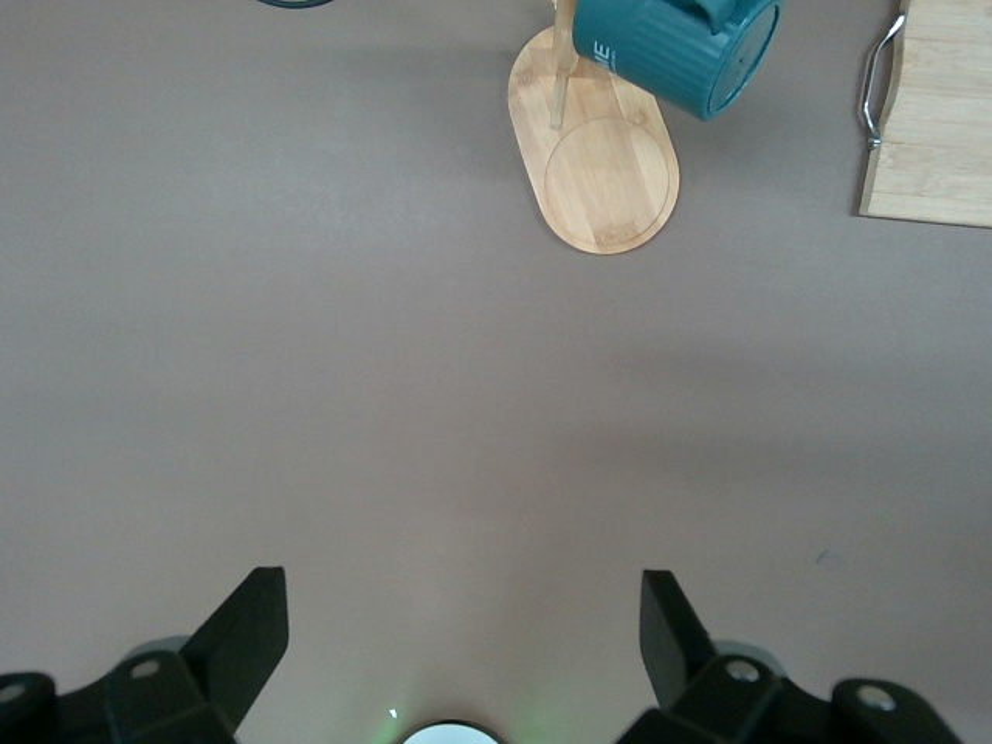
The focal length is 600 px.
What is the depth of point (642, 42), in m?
0.344
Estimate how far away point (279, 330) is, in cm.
62.8
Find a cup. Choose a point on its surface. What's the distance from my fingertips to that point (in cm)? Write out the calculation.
Where the fingertips would meet: at (463, 605), depth ~ 16.4 cm
Cup: at (678, 48), depth ~ 33.3 cm
Ahead = object depth - fingertip depth = 33.3 - 16.4 = 16.9 cm
Right of the fingertips ~ 10.9 cm
Down from the fingertips ~ -24.7 cm
Distance = sqrt(ahead**2 + right**2 + down**2) = sqrt(16.9**2 + 10.9**2 + (-24.7)**2) = 31.9 cm
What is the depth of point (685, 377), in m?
0.621
